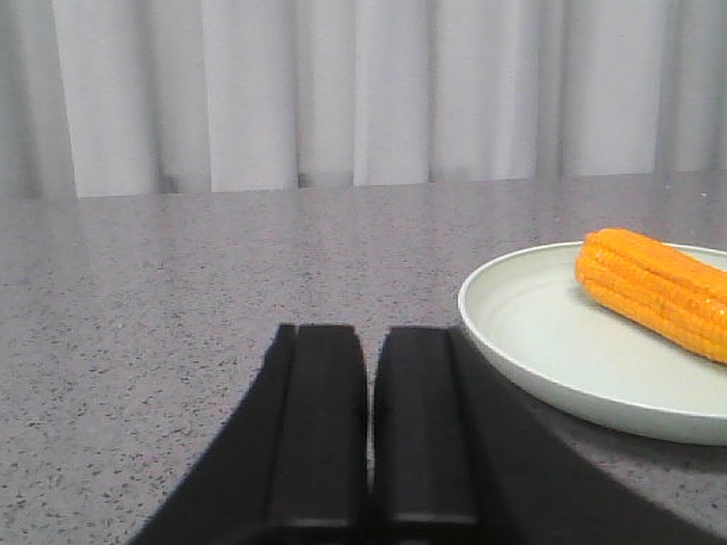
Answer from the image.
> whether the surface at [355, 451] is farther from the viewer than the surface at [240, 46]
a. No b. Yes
a
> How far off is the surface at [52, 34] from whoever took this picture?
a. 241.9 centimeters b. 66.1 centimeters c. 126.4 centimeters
b
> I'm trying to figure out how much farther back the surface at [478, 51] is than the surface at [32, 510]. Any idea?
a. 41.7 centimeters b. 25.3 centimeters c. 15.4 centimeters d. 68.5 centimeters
a
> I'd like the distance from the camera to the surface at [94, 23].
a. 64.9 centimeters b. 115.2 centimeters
a
